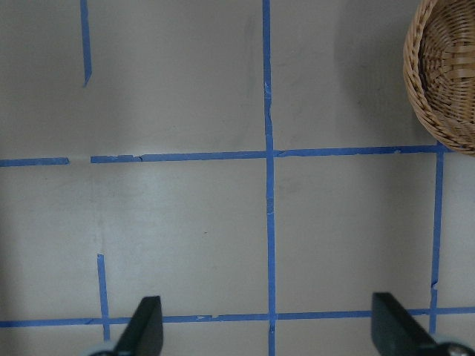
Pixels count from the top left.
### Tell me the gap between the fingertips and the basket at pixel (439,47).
44.1 centimetres.

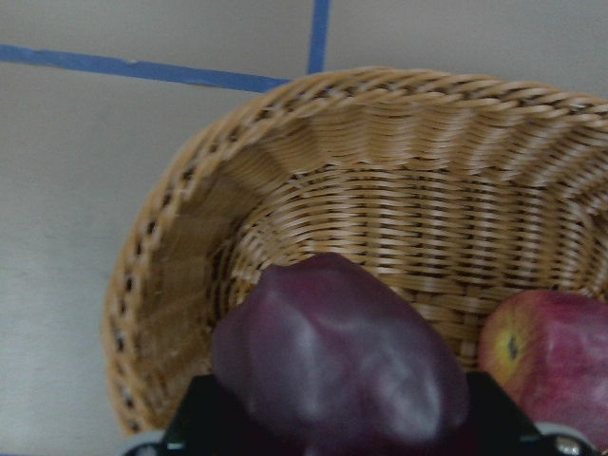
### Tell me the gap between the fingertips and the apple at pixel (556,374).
11.9 centimetres.

